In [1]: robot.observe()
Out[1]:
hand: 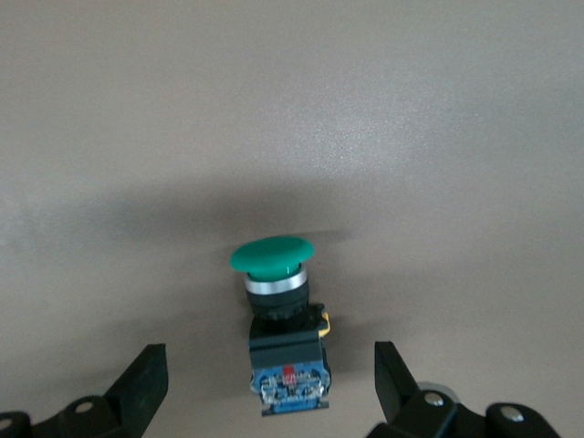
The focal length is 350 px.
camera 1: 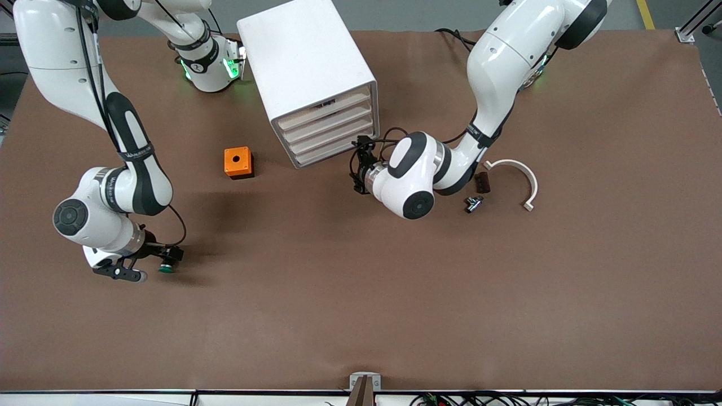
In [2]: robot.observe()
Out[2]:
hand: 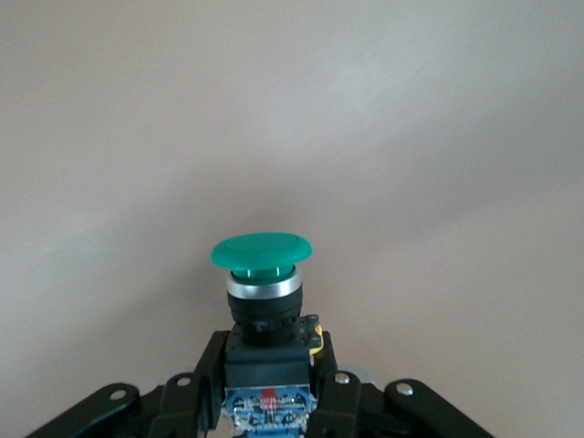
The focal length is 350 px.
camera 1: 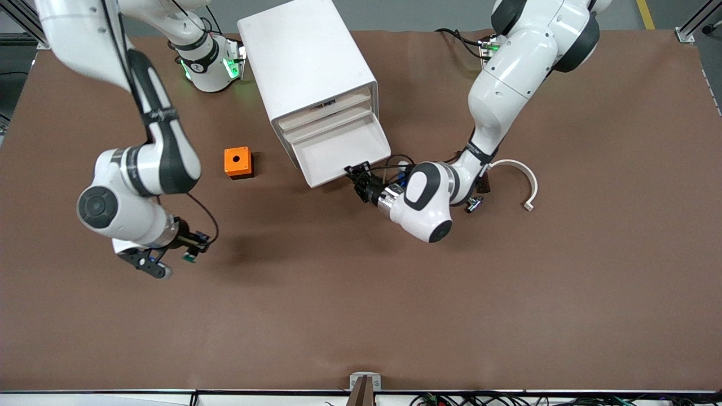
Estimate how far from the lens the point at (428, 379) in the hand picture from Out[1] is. approx. 192 mm
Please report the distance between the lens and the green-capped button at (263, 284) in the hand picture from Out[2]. approx. 137 mm
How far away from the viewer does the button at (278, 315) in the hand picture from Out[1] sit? approx. 167 mm
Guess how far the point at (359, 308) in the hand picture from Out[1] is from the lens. approx. 188 mm
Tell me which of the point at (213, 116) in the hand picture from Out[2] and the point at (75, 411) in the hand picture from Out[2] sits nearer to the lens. the point at (75, 411) in the hand picture from Out[2]
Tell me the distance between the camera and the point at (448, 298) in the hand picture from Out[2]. approx. 305 mm
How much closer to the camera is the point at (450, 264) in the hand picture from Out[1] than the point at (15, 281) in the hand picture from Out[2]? 118 mm
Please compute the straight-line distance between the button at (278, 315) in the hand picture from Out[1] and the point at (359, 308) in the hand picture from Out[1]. approx. 47 mm
